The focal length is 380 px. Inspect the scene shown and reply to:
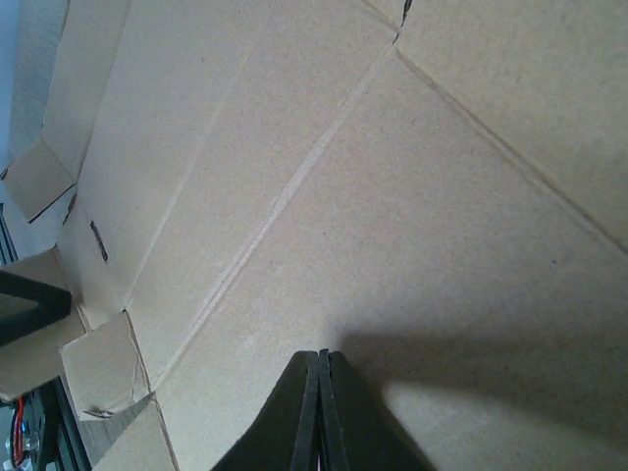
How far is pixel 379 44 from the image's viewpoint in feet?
0.292

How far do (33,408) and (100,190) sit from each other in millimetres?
229

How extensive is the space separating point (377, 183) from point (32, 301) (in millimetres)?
221

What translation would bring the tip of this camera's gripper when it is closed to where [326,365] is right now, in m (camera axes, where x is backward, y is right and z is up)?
(0.009, 0.002, 0.005)

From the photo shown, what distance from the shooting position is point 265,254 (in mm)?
118

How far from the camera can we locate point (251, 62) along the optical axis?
12.2 centimetres

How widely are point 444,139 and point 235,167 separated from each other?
73 mm

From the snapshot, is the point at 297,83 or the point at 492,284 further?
the point at 297,83

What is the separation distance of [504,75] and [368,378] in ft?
0.231

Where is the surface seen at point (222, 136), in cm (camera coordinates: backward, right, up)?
(-13.3, -3.1, 3.4)

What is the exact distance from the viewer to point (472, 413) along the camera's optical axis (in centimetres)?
7.4

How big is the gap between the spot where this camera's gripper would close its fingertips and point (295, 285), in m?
0.025

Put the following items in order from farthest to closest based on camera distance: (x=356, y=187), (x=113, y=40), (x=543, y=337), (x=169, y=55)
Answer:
1. (x=113, y=40)
2. (x=169, y=55)
3. (x=356, y=187)
4. (x=543, y=337)

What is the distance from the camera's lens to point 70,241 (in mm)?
249

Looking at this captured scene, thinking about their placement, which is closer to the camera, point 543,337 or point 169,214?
point 543,337

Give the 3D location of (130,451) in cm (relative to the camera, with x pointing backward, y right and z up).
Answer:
(-16.9, -8.1, -9.6)

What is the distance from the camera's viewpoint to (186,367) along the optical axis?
15.1 centimetres

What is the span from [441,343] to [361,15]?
0.259 ft

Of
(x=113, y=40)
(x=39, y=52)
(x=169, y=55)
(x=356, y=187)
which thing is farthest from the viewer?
(x=39, y=52)

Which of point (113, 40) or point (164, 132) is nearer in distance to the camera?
point (164, 132)

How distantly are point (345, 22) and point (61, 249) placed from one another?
25.4cm

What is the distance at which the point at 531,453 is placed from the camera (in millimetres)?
67

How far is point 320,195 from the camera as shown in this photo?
0.102 metres

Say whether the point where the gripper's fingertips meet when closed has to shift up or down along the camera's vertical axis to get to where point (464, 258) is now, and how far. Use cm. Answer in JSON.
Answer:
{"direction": "up", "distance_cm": 3.0}

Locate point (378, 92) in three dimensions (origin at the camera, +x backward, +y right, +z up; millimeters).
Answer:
(-89, 15, 33)

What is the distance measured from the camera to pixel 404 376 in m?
0.084

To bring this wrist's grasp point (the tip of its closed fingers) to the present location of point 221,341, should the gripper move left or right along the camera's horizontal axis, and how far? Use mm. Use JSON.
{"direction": "left", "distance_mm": 33}
